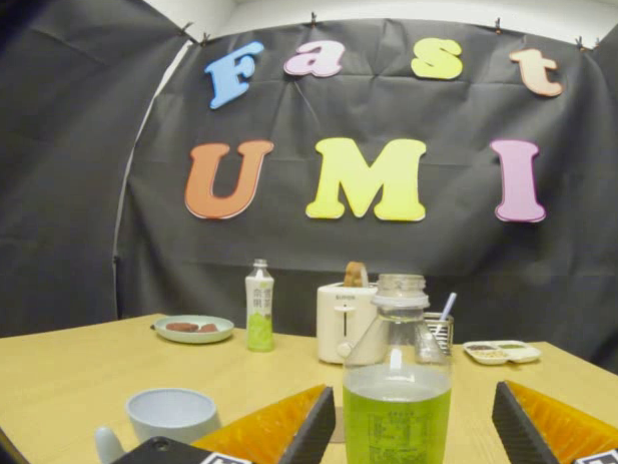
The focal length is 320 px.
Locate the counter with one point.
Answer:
(66, 371)

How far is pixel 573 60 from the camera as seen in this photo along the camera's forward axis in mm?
784

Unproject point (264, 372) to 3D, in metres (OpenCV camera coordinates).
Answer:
(-0.095, 0.275, 0.521)

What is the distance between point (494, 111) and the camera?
2.862 ft

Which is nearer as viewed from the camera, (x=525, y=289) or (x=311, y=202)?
(x=525, y=289)

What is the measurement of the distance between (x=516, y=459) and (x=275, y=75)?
136.2 centimetres

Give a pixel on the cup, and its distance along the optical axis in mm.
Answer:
[171, 414], 217 mm

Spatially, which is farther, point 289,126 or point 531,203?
point 289,126

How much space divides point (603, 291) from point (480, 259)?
1.385 feet

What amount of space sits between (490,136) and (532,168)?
181 mm

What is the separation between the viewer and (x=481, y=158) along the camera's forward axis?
86.1cm

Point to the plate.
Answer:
(194, 330)

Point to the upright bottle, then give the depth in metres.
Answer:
[397, 412], 0.130 metres

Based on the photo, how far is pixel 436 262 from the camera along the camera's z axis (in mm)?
846

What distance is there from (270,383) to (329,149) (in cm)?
80.8

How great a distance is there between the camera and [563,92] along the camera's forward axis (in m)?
0.786

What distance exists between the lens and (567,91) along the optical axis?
2.550ft

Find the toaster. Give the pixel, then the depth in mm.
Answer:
(347,321), 579 mm

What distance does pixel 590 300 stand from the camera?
2.136 feet

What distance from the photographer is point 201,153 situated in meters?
1.152

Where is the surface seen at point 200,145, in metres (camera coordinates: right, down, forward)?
(-0.443, -0.376, 1.163)
